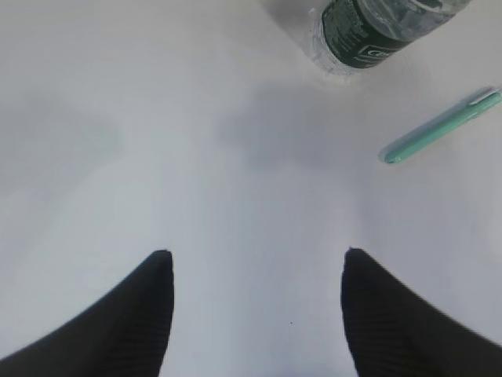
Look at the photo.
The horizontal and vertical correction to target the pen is 20.0 centimetres right and 1.4 centimetres up.
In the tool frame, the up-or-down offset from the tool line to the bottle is 7.0 centimetres up.
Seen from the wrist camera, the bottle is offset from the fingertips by 6.8 centimetres right.
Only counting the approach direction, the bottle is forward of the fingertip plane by 16.5 centimetres.
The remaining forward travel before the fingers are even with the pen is 23.5 centimetres.
